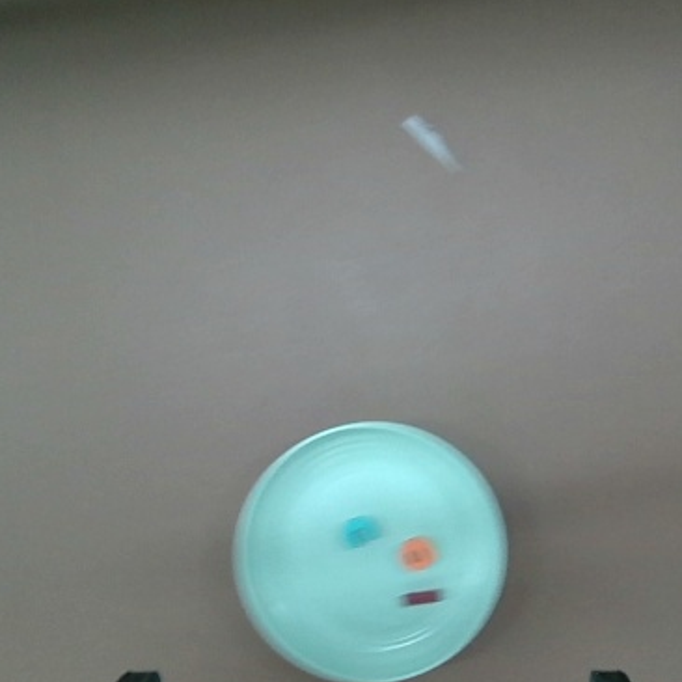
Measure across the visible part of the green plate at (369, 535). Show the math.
Real size: about 20.1 cm
Edge pixels: (235, 553), (505, 553)
Size in pixels = 505 - 235 = 270 px
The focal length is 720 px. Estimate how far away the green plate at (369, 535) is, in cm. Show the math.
Distance from the camera = focal length * real size / size in pixels = 720 * 20.1 / 270 = 53.6 cm
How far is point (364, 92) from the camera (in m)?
0.544
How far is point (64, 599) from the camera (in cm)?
55.6
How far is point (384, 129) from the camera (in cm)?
54.6
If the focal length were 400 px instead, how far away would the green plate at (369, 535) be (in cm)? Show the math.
Distance from the camera = focal length * real size / size in pixels = 400 * 20.1 / 270 = 29.8 cm
